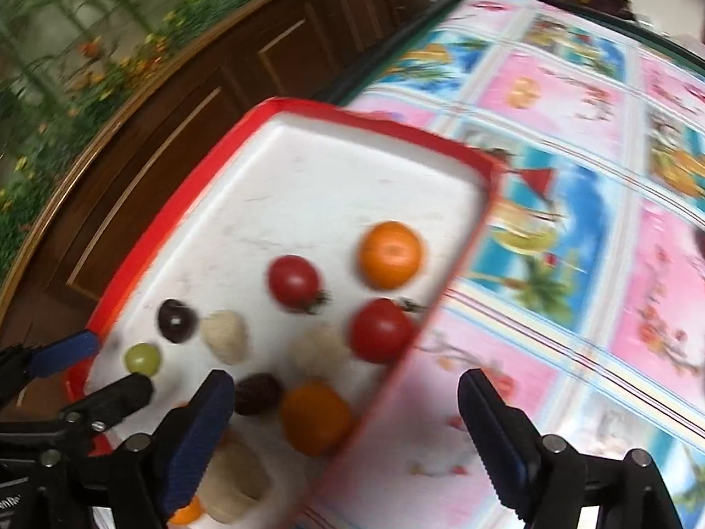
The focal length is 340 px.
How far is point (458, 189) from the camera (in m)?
0.204
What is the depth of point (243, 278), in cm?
21.7
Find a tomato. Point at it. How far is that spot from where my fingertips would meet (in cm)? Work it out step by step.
Where the fingertips would meet: pixel (346, 379), depth ≈ 12.9 cm
Tomato: pixel (380, 334), depth ≈ 15.5 cm
Forward = object depth − fingertip depth = 15.5 − 12.9 = 2.6 cm
Right of the fingertips ≈ 1.6 cm
Down from the fingertips ≈ -1.4 cm
Distance = √(forward² + right² + down²) = √(2.6² + 1.6² + (-1.4)²) = 3.4 cm
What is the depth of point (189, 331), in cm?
20.1
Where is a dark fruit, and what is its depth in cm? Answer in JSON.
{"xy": [178, 322], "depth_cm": 19.5}
